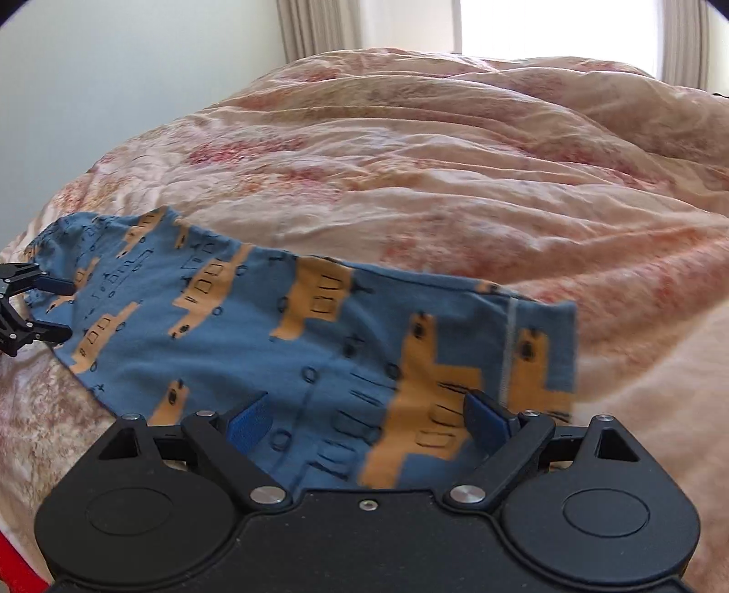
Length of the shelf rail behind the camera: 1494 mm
<question>From the camera, how far is pixel (135, 418) (metres)?</question>
<answer>0.074 m.</answer>
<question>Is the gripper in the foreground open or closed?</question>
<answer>Open</answer>
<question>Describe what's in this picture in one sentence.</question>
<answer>A blue cloth with an orange vehicle pattern lies on a rumpled peach and red floral bedspread, with a black gripper in the foreground and another at the left edge.</answer>
<question>what is distance of pixel (266, 314) to the camera
Give it in metres.</question>
<answer>0.211 m.</answer>
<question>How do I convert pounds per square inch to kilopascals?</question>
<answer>Multiply the psi value by about 6.895 to get kilopascals.</answer>
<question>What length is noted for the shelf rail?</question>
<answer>1494 mm</answer>
<question>Distance of the point at (296, 329) from the lens (metres)?</question>
<answer>0.198 m.</answer>
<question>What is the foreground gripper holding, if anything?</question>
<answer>Nothing between its fingers</answer>
